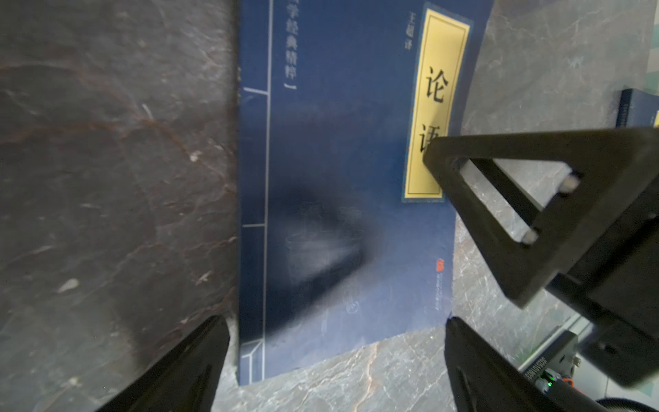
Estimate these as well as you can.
remaining fingertip advance to the navy book located at x=355, y=73: 5.8 centimeters
fingertip-to-yellow label located at x=444, y=33 distance: 15.5 centimeters
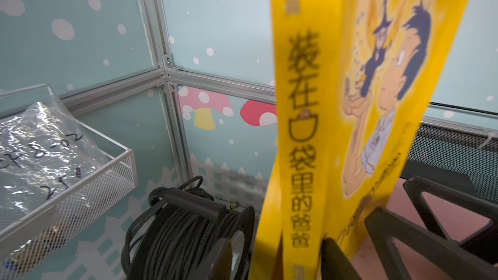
remaining fingertip advance to the yellow book located at x=363, y=31: 0.8 centimeters
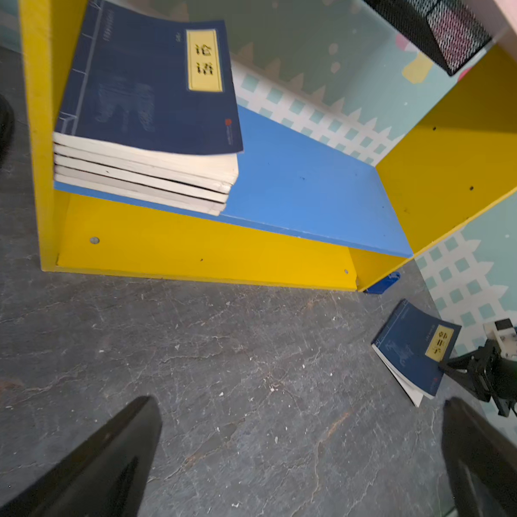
remaining fingertip advance to the top navy book located at x=150, y=92: 21.5 centimeters
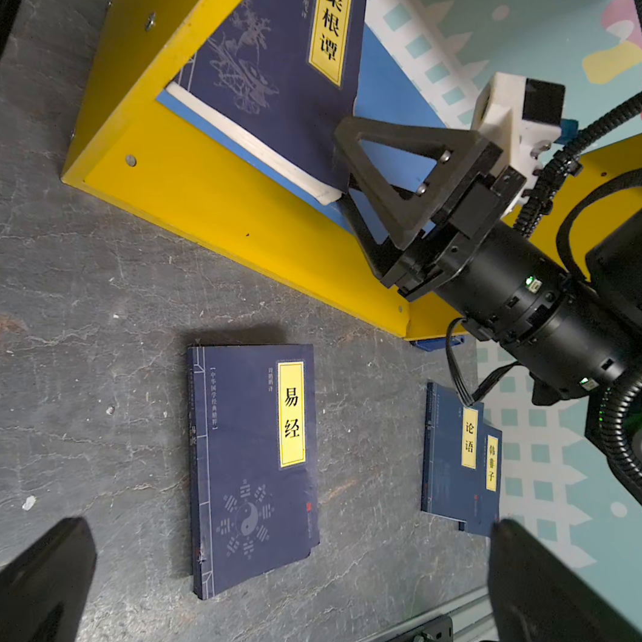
remaining fingertip advance to the top navy book located at x=273, y=69: 23.2 centimeters
